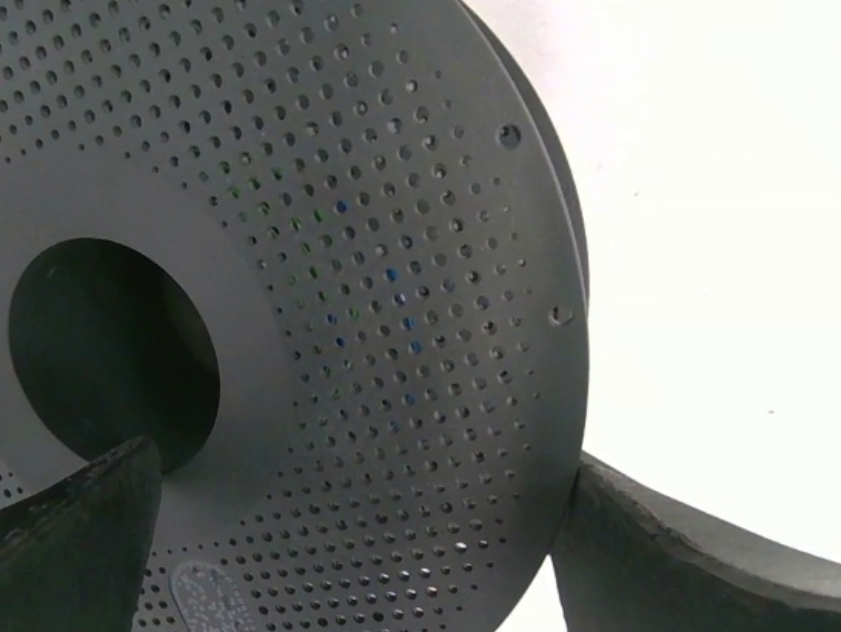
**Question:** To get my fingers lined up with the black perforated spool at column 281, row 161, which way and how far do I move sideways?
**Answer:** left by 11 mm

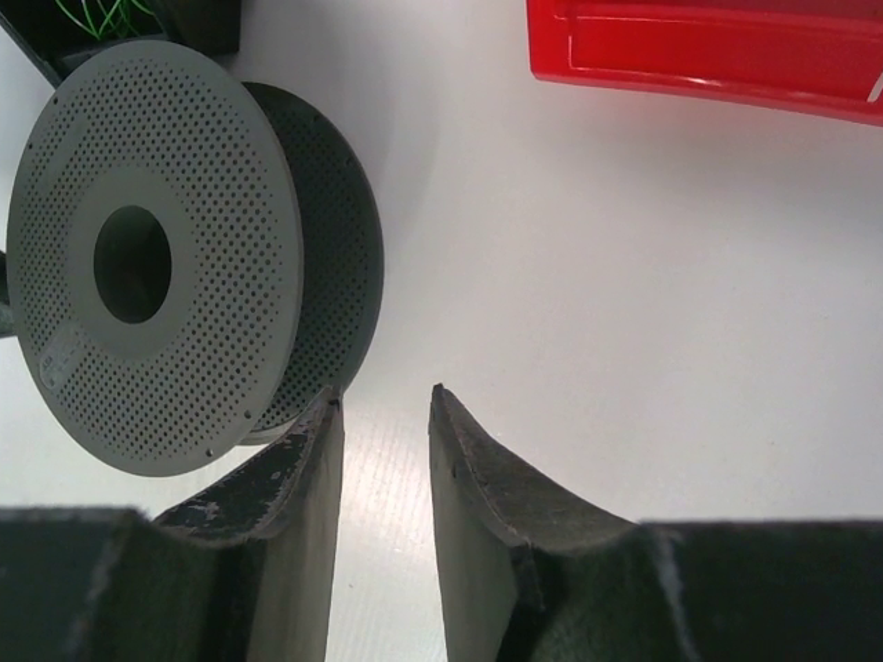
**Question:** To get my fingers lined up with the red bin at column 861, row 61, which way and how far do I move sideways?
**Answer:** right by 139 mm

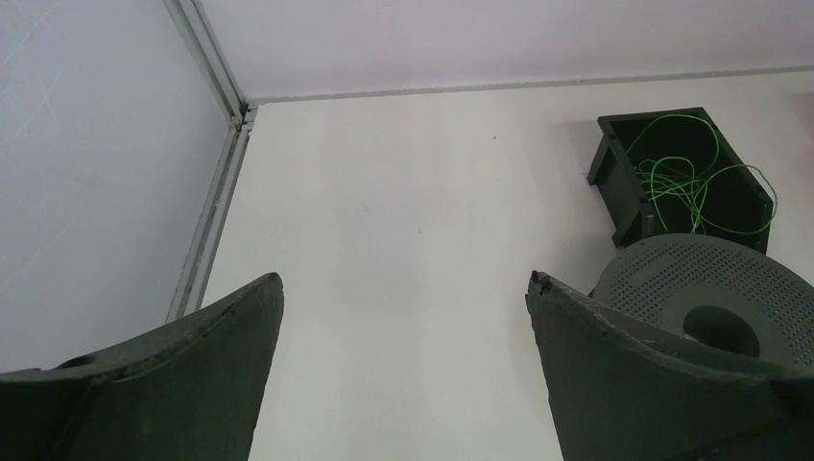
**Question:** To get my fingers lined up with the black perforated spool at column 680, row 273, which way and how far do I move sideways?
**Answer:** right by 242 mm

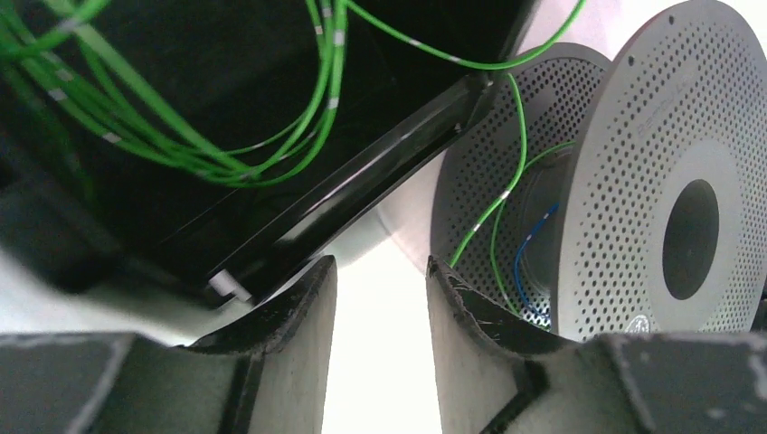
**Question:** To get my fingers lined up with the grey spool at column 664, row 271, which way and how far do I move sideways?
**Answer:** right by 125 mm

